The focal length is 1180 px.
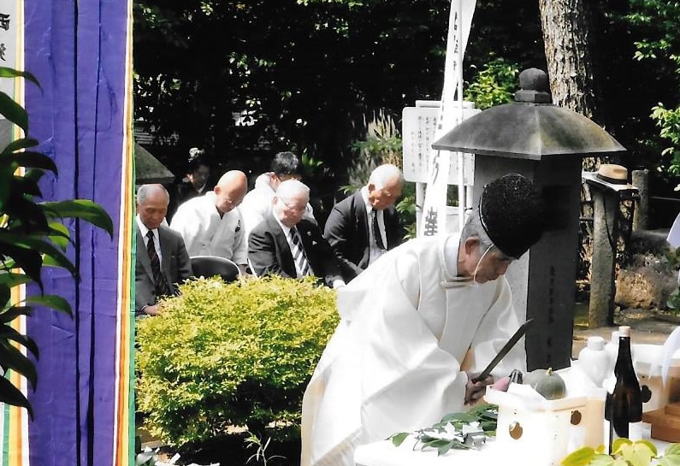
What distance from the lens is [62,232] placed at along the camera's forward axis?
62.7 inches

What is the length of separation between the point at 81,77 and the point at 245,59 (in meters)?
13.0

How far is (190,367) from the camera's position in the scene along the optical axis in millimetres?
6709

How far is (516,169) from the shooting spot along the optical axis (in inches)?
246

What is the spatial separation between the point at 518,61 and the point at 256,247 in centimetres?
853

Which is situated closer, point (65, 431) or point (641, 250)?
point (65, 431)

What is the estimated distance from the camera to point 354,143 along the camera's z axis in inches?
615

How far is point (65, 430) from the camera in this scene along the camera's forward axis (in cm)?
413

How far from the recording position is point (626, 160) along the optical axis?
15537 mm

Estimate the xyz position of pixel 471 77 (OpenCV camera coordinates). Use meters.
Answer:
(1.77, -2.10, 15.93)

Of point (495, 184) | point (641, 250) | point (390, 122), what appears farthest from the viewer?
point (390, 122)

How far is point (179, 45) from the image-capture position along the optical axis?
49.4 ft

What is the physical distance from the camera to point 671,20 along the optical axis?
14.5 m

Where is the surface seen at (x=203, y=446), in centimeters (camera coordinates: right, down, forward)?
(-84, 131, 723)

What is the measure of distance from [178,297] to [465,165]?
113 inches

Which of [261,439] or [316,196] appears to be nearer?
[261,439]

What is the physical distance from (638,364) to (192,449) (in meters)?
3.85

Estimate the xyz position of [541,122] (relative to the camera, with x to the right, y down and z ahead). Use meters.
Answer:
(1.05, -0.57, 6.13)

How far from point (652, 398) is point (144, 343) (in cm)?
368

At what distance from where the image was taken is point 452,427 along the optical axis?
163 inches

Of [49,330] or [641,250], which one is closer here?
[49,330]

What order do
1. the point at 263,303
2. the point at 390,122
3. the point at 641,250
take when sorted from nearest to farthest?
the point at 263,303
the point at 641,250
the point at 390,122

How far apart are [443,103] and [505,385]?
4.80 m
